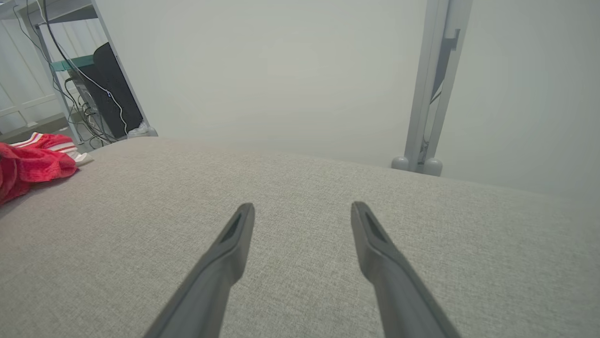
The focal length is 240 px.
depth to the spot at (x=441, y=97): 0.507 metres.
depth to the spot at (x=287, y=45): 0.590 metres.
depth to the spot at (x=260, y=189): 0.291 metres.
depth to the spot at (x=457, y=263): 0.177 metres.
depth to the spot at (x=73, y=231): 0.252 metres.
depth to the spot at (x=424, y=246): 0.194 metres.
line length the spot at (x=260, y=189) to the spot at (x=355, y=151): 0.411 metres.
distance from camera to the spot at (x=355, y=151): 0.646 metres.
